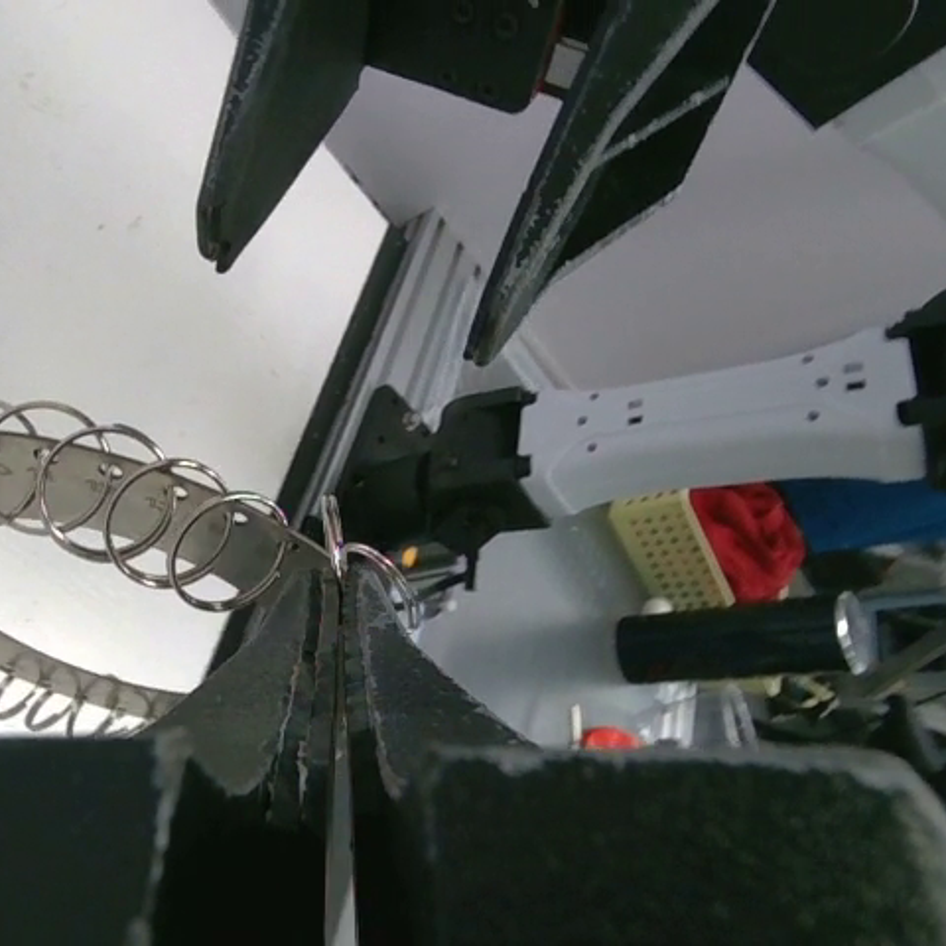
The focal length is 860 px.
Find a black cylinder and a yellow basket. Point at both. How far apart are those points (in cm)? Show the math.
Black cylinder: pixel (807, 635), depth ≈ 73.3 cm
Yellow basket: pixel (655, 523), depth ≈ 85.9 cm
Offset in the image plane ≈ 12.6 cm
Depth offset = 85.9 - 73.3 = 12.6 cm
Total distance = √(offset in the image plane² + depth offset²) = √(12.6² + 12.6²) = 17.8 cm
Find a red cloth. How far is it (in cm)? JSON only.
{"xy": [753, 533], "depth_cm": 97.5}
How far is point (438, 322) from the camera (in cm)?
73.1
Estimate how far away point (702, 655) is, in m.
0.796
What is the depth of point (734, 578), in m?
0.924
